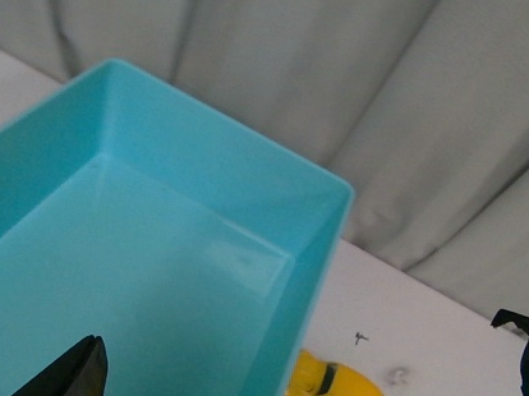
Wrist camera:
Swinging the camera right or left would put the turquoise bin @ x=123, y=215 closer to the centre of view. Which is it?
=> Left
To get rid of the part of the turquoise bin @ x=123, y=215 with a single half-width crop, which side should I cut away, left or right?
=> Left
